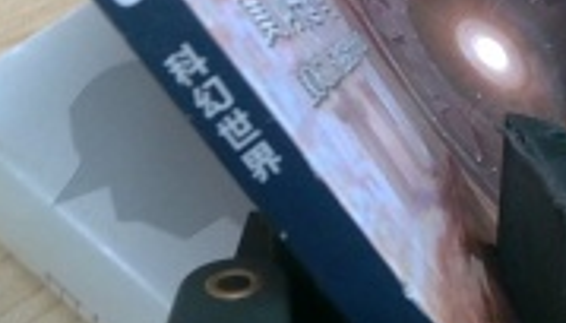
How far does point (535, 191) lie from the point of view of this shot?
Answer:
It's about 8.3 cm away.
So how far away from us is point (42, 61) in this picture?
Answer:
Looks like 13.8 cm.
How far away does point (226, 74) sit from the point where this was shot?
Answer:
That's 6.7 cm.
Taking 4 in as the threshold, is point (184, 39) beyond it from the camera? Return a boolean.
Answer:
False
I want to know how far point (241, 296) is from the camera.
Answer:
Estimated at 7.2 cm.
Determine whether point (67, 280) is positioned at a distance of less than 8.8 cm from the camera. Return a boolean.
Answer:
False
